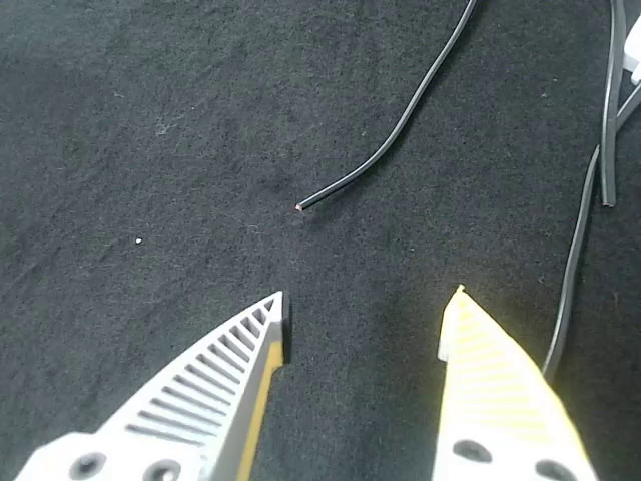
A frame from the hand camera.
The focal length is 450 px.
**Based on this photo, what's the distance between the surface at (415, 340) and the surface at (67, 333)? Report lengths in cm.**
approximately 13.6 cm

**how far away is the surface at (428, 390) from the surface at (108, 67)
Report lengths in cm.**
approximately 20.2 cm

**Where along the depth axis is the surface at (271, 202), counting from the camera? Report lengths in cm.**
approximately 18.6 cm

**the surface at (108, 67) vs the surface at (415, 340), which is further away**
the surface at (108, 67)

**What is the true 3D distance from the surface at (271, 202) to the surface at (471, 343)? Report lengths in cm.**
approximately 10.2 cm

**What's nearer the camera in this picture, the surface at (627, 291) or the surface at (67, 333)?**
the surface at (627, 291)

